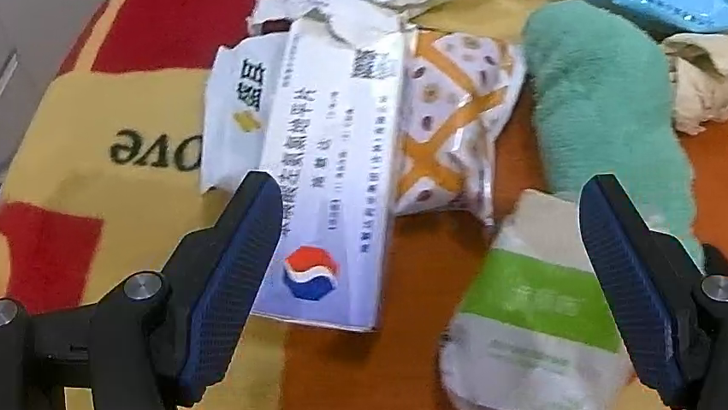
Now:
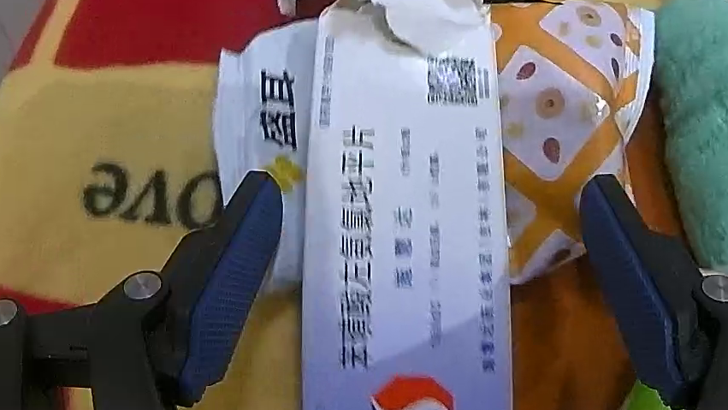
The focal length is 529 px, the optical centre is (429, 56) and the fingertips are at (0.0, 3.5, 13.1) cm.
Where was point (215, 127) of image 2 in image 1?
[205, 101]
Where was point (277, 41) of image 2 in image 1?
[256, 42]
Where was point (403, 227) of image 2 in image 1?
[323, 151]
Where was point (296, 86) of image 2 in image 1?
[266, 71]
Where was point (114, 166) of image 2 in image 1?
[132, 132]
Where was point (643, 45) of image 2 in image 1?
[517, 67]
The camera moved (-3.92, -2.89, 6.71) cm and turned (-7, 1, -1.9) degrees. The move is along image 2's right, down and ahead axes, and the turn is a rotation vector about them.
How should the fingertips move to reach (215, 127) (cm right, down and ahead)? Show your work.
Same point in image 1: (205, 101)
Lens distortion: significant, but it mostly cancels in the depth
With the camera's turn undone = (205, 101) rotated by (7, -1, 1.9) degrees = (194, 29)
Parallax in y = 29 - 127 = -98 px
Pixels from centre = 29 - 56 = -27 px
Depth = (focal length * move down - pixels from centre * move ahead) / parallax = (529 * (-2.89) - (-27) * 6.71) / (-98) = (-1528.81 - (-181.17)) / (-98) = -1347.64 / (-98) = 13.8 cm
Right of the camera ≈ -6.0 cm
Down from the camera ≈ 2.0 cm
Offset = (right, down, depth) - fingertips = (-6.0, 2.0, 13.8) - (0.0, 3.5, 13.1) = (-6.0, -1.5, 0.7) cm
Between the fingers? no
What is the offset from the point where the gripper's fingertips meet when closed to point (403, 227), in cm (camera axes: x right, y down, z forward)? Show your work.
Same point in image 1: (323, 151)
Lens distortion: small
With the camera's turn undone = (323, 151) rotated by (7, -1, 1.9) degrees = (313, 82)
Parallax in y = 82 - 227 = -145 px
Pixels from centre = 82 - 56 = 26 px
Depth = (focal length * move down - pixels from centre * move ahead) / parallax = (529 * (-2.89) - 26 * 6.71) / (-145) = (-1528.81 - 174.46) / (-145) = -1703.27 / (-145) = 11.7 cm
Right of the camera = (x - centre x) * depth / focal length = (403 - 429) * 11.7 / 529 = -0.6 cm
Down from the camera = (y - centre y) * depth / focal length = (227 - 56) * 11.7 / 529 = 3.8 cm
Offset = (right, down, depth) - fingertips = (-0.6, 3.8, 11.7) - (0.0, 3.5, 13.1) = (-0.6, 0.3, -1.4) cm
Between the fingers? yes
